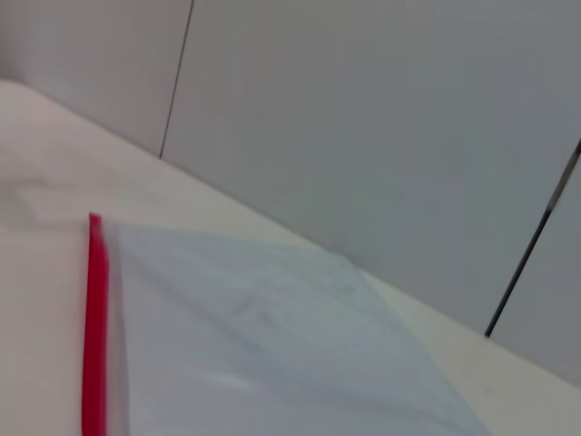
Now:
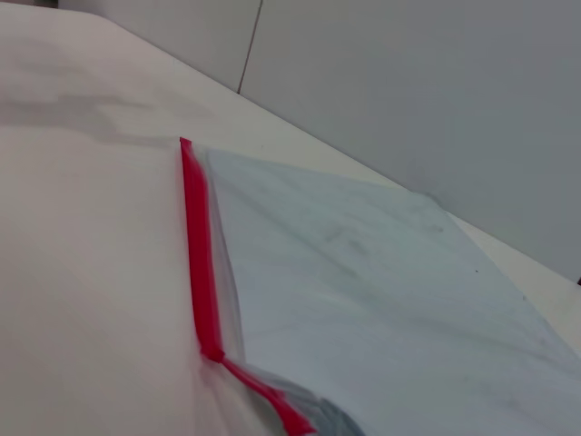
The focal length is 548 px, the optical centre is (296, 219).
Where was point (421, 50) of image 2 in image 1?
[327, 118]
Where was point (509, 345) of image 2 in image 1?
[409, 411]
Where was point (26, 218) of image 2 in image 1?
out of view
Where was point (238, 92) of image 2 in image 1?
[159, 157]
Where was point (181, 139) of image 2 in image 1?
[90, 216]
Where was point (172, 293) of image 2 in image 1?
[59, 392]
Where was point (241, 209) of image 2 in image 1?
[146, 288]
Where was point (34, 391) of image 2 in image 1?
out of view
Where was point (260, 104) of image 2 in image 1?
[181, 169]
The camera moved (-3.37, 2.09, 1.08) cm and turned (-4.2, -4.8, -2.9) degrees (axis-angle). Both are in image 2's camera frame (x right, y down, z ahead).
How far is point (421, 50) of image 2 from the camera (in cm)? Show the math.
Match in image 1: (327, 118)
Lens distortion: small
Without the rotation = (327, 118) rotated by (4.2, 4.8, 2.9) degrees = (381, 78)
Disparity in x = 381 − 421 = -40 px
Pixels from centre = 381 − 296 = 85 px
Depth = (focal length × move right − pixels from centre × move ahead) ÷ disparity = (548 × (-3.37) − 85 × 1.08) ÷ (-40) = (-1846.76 − 91.8) ÷ (-40) = -1938.56 ÷ (-40) = 48.5 cm
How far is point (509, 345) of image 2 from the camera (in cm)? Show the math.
Match in image 1: (409, 411)
Lens distortion: small
Without the rotation = (409, 411) rotated by (4.2, 4.8, 2.9) degrees = (446, 377)
Disparity in x = 446 − 509 = -63 px
Pixels from centre = 446 − 296 = 150 px
Depth = (focal length × move right − pixels from centre × move ahead) ÷ disparity = (548 × (-3.37) − 150 × 1.08) ÷ (-63) = (-1846.76 − 162) ÷ (-63) = -2008.76 ÷ (-63) = 31.9 cm
